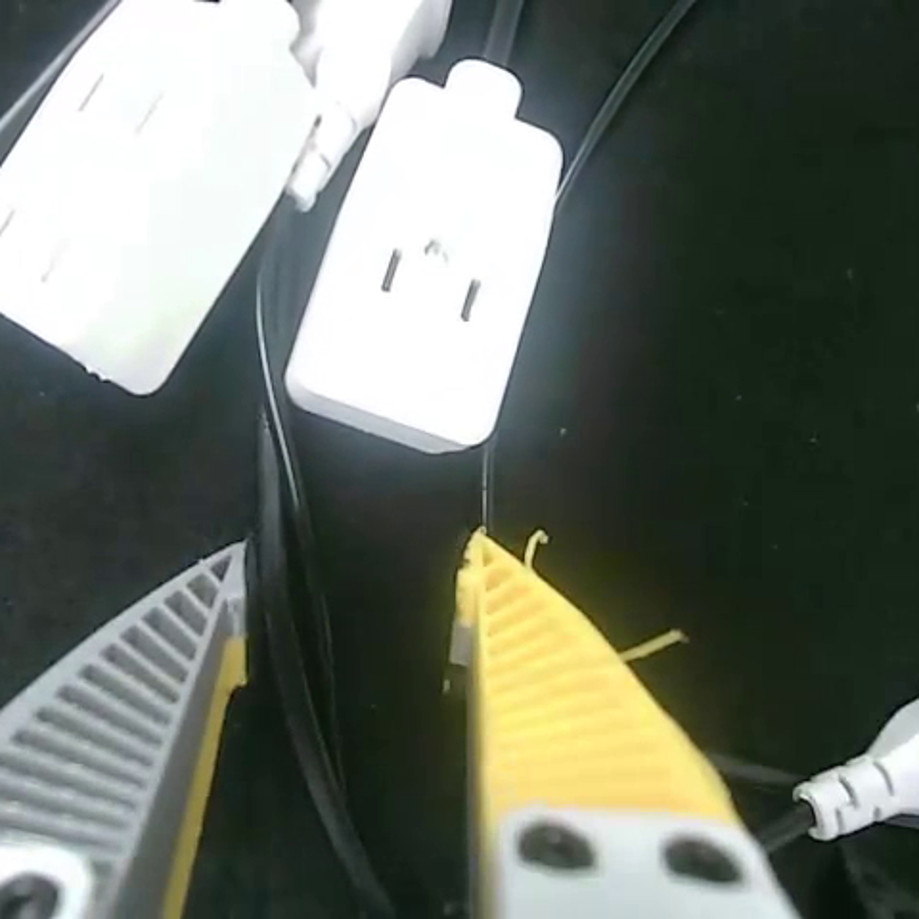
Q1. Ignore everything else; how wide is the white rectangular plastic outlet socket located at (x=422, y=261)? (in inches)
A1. Close to 1.2 inches.

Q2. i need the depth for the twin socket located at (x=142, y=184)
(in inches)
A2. The depth is 4.6 inches.

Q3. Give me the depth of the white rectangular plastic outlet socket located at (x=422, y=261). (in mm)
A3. 126 millimetres.

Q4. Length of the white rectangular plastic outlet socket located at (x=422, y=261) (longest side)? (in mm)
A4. Looks like 59 millimetres.

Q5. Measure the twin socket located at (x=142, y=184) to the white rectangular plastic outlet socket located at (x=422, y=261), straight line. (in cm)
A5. I'd say 4.0 centimetres.

